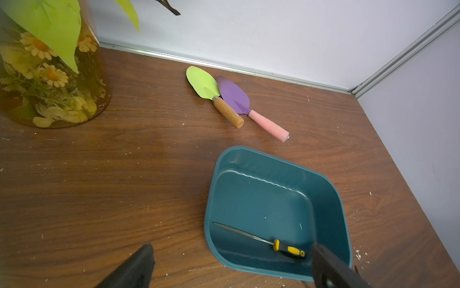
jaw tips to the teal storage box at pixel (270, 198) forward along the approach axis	18.6 centimetres.
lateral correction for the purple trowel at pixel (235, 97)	Right.
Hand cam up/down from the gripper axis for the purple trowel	Up.
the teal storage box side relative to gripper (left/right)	Right.
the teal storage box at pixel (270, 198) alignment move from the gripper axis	Right by 8.0 centimetres, down by 12.4 centimetres.
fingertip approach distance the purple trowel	35.4 centimetres.
